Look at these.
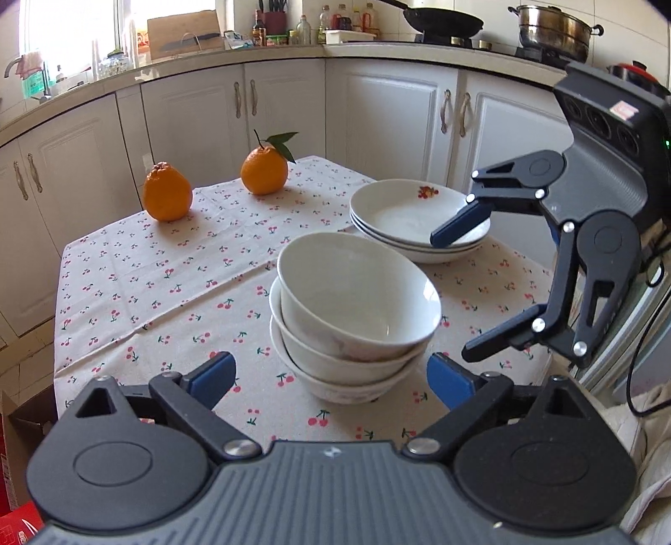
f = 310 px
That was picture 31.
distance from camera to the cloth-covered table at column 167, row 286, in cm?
33.0 cm.
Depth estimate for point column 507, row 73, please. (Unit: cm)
57.1 cm.
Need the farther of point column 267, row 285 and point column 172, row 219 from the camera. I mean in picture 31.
Point column 172, row 219.
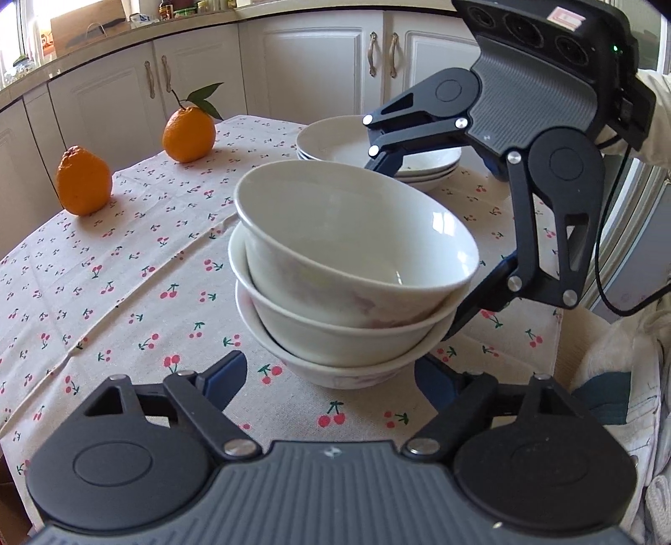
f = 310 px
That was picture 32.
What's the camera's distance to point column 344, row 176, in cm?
16.6 cm.
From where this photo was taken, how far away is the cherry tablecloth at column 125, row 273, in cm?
24.0 cm.
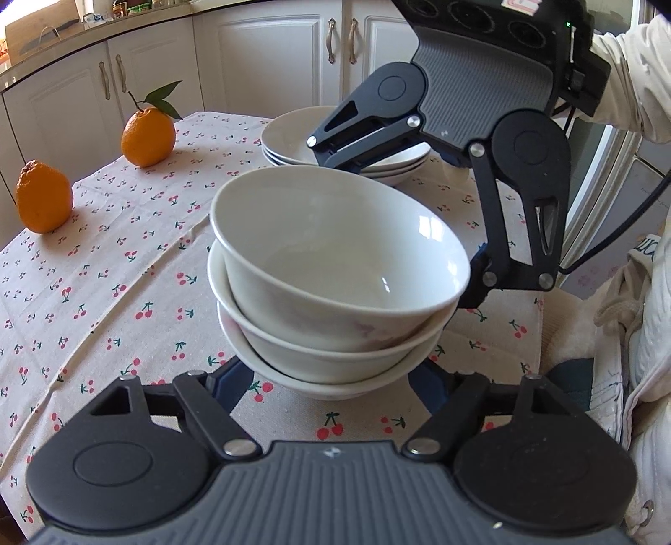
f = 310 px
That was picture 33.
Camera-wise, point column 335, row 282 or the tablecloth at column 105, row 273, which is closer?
Point column 335, row 282.
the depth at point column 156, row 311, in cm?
20.4 cm.
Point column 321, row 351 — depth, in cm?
10.0 cm.
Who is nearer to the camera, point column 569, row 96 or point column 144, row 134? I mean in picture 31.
Point column 569, row 96.
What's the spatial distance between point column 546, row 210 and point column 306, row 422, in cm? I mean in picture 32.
34.8 cm.
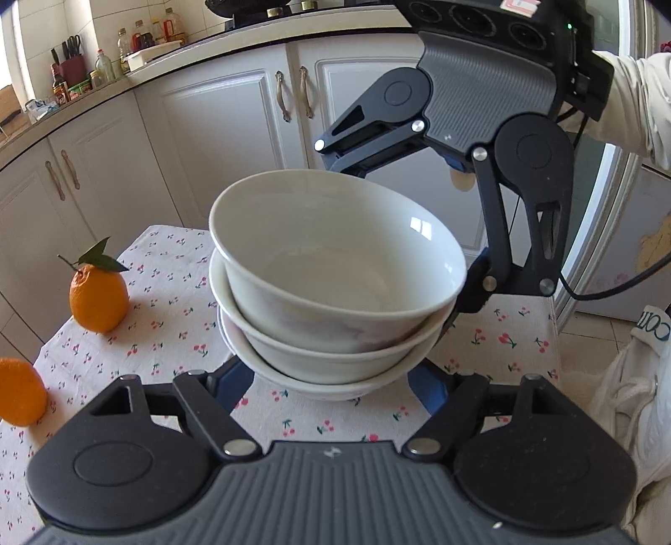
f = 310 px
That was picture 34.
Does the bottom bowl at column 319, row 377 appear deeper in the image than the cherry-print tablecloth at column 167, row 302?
No.
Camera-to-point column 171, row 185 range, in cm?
108.7 cm.
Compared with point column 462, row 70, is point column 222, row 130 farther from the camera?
Yes.
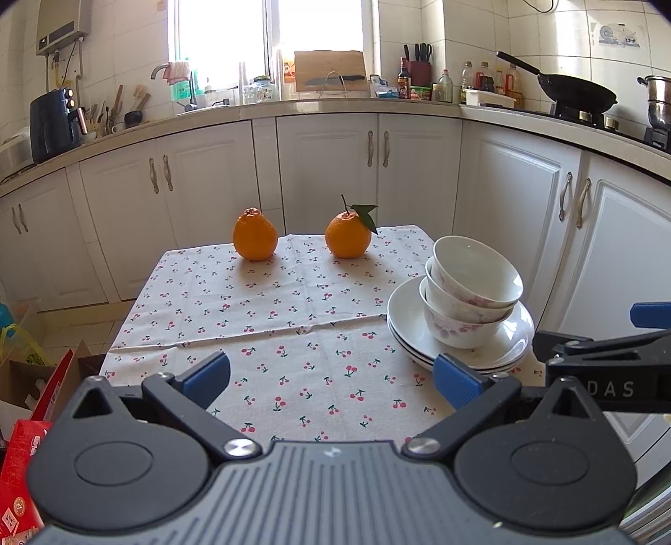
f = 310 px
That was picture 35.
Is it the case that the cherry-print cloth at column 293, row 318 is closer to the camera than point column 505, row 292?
No.
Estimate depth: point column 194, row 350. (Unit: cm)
36.5 cm.
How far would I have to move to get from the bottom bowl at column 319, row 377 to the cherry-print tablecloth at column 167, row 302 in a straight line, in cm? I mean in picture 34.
29.8 cm.
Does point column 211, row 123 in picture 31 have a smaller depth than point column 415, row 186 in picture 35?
Yes.
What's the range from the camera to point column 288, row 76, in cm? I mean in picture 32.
95.6 cm.
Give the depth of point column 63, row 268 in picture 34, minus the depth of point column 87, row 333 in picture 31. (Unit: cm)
45.3 cm.
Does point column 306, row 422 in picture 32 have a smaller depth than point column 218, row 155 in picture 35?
Yes.
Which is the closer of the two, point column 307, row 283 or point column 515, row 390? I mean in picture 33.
Point column 515, row 390.
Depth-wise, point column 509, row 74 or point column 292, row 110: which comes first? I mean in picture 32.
Point column 509, row 74.
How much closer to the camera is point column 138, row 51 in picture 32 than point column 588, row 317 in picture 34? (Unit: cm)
15.6 cm.
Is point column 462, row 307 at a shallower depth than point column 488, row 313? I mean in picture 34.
Yes.
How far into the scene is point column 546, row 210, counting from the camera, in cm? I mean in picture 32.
30.4 cm.
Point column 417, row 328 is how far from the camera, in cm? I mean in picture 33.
10.6 cm.
